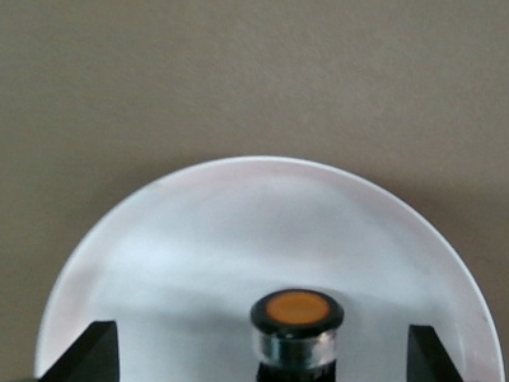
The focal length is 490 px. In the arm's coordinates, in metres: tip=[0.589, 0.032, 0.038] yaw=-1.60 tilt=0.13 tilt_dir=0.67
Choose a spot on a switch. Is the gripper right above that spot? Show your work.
Switch: at (293, 359)
Where the gripper would land: (270, 328)
Error right in the picture: about 0.008 m
Error up in the picture: about -0.010 m
Picture right, in the arm's axes = (cos(yaw), sin(yaw)) = (cos(-1.60), sin(-1.60)) = (-0.029, -1.000)
Picture up, in the arm's axes = (-sin(yaw), cos(yaw)) = (1.000, -0.029)
Move = error right * picture right + error up * picture up = 0.008 * (-0.029, -1.000) + (-0.010) * (1.000, -0.029) = (-0.010, -0.008) m
New position = tip + move = (0.589, 0.032) + (-0.010, -0.008) = (0.579, 0.024) m
Length of the move = sqrt((-0.010)^2 + (-0.008)^2) = 0.013 m
Lined up (within 0.02 m)? 0.013 < 0.02, so yes
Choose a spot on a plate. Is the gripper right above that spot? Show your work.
Plate: at (171, 245)
Where the gripper would land: (270, 328)
Error right in the picture: about -0.045 m
Error up in the picture: about 0.024 m
Picture right, in the arm's axes = (cos(yaw), sin(yaw)) = (cos(-1.60), sin(-1.60)) = (-0.029, -1.000)
Picture up, in the arm's axes = (-sin(yaw), cos(yaw)) = (1.000, -0.029)
Move = error right * picture right + error up * picture up = -0.045 * (-0.029, -1.000) + 0.024 * (1.000, -0.029) = (0.025, 0.044) m
New position = tip + move = (0.589, 0.032) + (0.025, 0.044) = (0.614, 0.076) m
Length of the move = sqrt(0.025^2 + 0.044^2) = 0.051 m
Lined up (within 0.02 m)? 0.051 >= 0.02, so no
